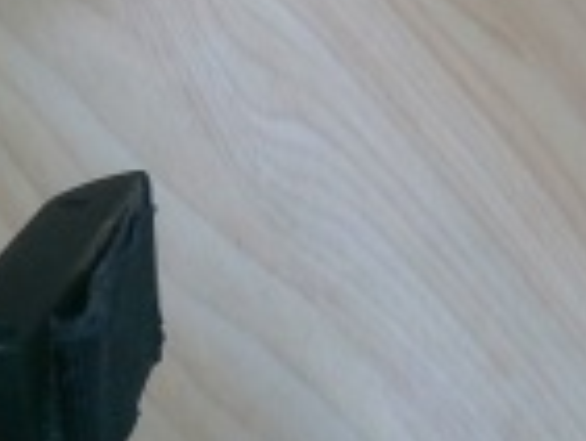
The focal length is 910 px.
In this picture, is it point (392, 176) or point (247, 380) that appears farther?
point (392, 176)

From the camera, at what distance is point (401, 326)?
0.224 meters

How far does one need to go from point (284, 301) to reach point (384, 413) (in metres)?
0.035

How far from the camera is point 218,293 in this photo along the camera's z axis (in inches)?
8.54

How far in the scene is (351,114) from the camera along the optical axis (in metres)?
0.242

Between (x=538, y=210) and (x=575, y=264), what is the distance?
0.058 feet

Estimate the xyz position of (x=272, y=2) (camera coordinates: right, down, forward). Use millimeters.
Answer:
(-5, -61, 249)

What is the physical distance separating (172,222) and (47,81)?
0.155 ft

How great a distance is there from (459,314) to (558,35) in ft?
0.318

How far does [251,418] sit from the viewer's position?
20.9 cm

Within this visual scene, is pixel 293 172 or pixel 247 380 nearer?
pixel 247 380

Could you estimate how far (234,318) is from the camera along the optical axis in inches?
8.49

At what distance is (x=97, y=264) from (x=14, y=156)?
0.479 ft

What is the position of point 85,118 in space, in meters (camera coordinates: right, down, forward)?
(-0.050, -0.025, 0.224)

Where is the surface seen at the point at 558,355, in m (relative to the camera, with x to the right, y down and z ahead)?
(0.069, 0.035, 0.230)

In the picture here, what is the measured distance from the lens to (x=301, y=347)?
0.711ft

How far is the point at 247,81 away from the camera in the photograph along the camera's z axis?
0.238 metres

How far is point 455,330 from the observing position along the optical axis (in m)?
0.227

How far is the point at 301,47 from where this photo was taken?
246 mm

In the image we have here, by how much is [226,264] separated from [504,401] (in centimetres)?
7.6
